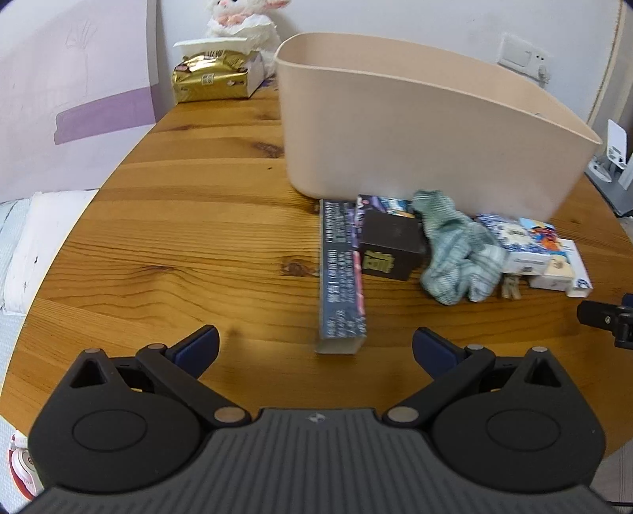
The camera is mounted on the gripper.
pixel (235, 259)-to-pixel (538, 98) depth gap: 34 mm
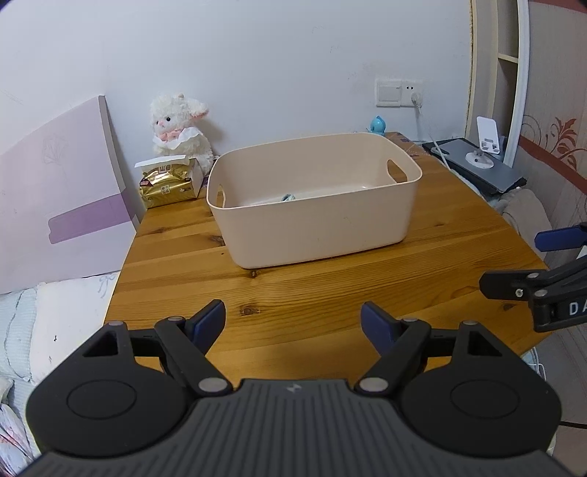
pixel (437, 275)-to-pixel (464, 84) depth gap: 369 mm
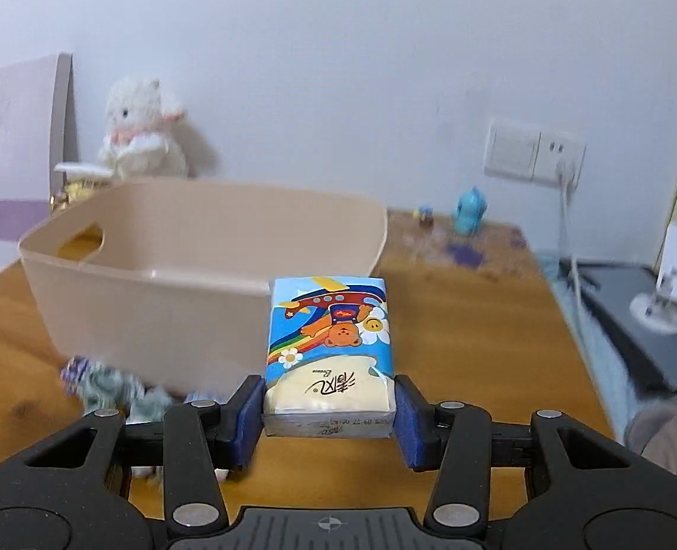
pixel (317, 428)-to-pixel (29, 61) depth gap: 528 mm
